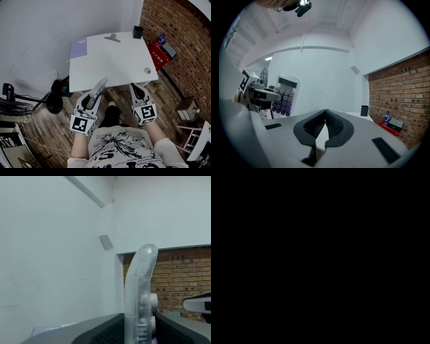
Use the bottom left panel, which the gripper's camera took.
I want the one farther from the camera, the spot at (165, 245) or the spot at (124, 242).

the spot at (124, 242)

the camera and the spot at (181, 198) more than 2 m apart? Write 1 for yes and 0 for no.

0

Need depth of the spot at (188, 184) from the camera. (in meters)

0.945 m

